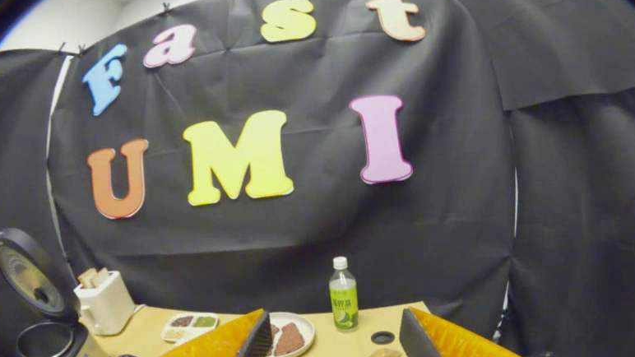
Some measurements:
depth of the white plate near x=291, y=340 ... 49.0 centimeters
point x=239, y=166 z-depth ... 82.3 centimeters
distance from point x=149, y=329 to the white plate near x=291, y=340 ... 45.2 centimeters
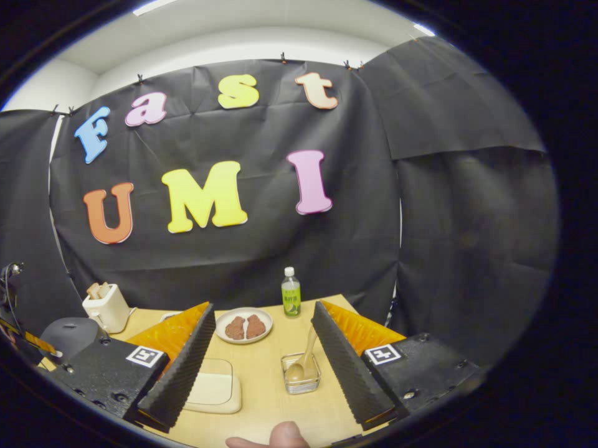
depth of point x=301, y=202 ... 86.5 centimeters
point x=339, y=231 z-depth ... 92.3 centimeters
distance from point x=301, y=202 to point x=364, y=290 ... 62.1 centimeters
